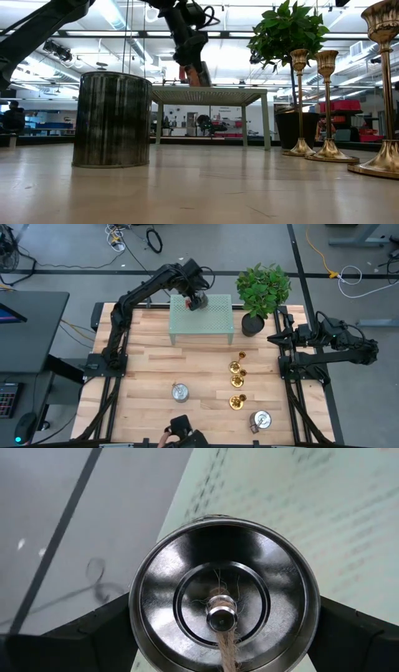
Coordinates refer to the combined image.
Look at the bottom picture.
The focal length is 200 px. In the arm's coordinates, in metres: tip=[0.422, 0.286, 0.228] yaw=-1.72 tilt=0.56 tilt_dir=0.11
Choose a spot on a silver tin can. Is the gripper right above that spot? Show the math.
Silver tin can: at (223, 594)
Going straight down, the gripper lands at: (219, 596)
Offset right in the image ≈ 0.004 m
Offset up in the image ≈ 0.001 m
Image right, in the arm's axes = (cos(yaw), sin(yaw)) = (cos(-1.72), sin(-1.72)) = (-0.149, -0.989)
Image up, in the arm's axes = (-sin(yaw), cos(yaw)) = (0.989, -0.149)
Move = offset right * image right + offset up * image up = 0.004 * (-0.149, -0.989) + 0.001 * (0.989, -0.149) = (0.000, -0.004) m
Target = tip + move = (0.422, 0.286) + (0.000, -0.004) = (0.422, 0.282) m
Distance to move = sqrt(0.000^2 + (-0.004)^2) = 0.004 m
Lined up (within 0.02 m)? 0.004 < 0.02, so yes
